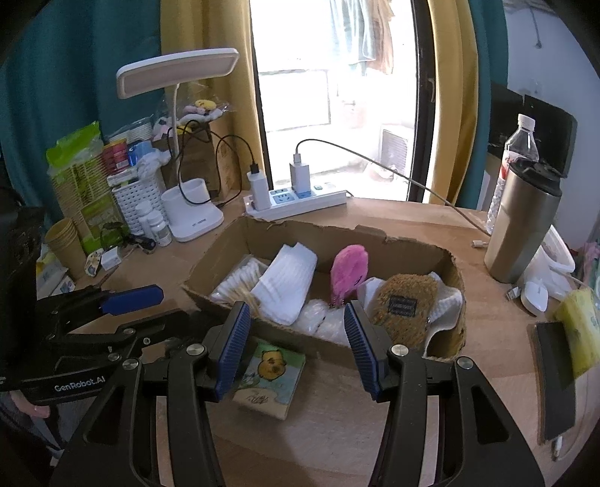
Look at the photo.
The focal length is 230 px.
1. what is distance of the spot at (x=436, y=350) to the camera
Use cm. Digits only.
16.2
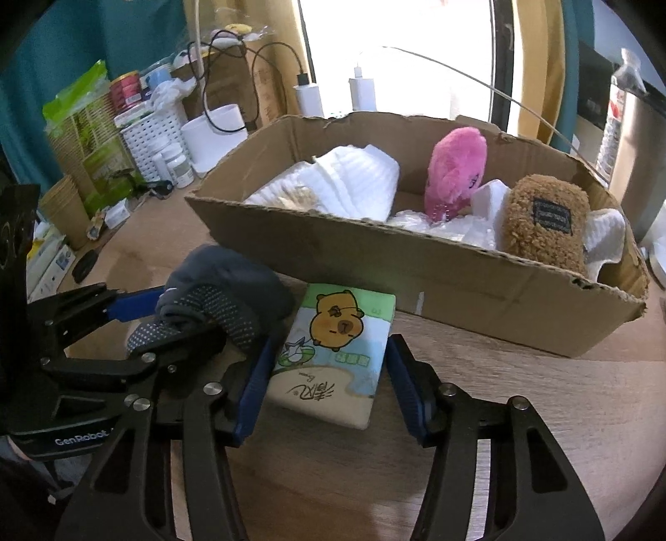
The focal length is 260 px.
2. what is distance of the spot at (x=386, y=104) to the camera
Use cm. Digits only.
163.4
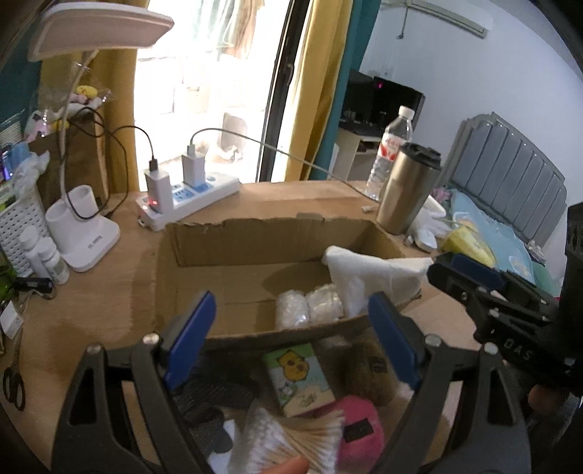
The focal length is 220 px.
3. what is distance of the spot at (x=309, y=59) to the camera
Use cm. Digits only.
69.5
